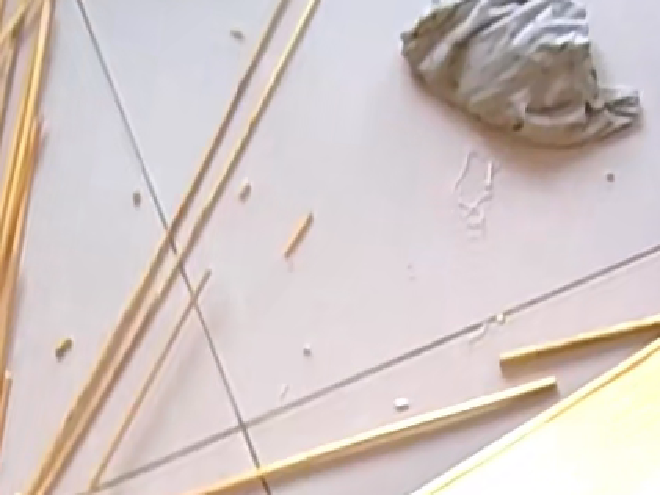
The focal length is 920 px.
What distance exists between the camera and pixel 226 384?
712 mm

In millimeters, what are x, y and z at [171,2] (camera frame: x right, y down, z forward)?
(-137, -213, 823)

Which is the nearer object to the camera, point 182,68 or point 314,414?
point 314,414

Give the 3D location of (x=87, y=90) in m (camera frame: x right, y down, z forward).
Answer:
(-0.204, -0.132, 0.800)

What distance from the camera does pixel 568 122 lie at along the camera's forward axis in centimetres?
73.8

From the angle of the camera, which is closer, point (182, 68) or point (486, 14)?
point (486, 14)

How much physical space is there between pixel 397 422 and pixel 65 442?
25.4 cm

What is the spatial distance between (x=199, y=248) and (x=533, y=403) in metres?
0.291

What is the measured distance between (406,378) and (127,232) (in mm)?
255

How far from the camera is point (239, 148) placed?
77.8 cm

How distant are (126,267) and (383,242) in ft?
0.678

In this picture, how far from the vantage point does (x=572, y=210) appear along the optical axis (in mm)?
732

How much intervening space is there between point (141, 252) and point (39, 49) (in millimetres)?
210

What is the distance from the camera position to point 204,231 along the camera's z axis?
755mm

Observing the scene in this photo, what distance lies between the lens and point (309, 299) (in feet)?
2.394

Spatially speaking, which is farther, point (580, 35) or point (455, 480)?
point (580, 35)

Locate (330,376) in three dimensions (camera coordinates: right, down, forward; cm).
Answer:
(0.0, 10.0, 71.0)

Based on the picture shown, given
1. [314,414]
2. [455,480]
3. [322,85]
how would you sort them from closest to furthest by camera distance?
[455,480], [314,414], [322,85]

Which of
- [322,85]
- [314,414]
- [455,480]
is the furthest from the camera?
[322,85]

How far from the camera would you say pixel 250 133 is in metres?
0.781

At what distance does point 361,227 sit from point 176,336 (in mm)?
169

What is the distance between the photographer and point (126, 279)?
74.8 centimetres

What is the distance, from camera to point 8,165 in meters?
0.792
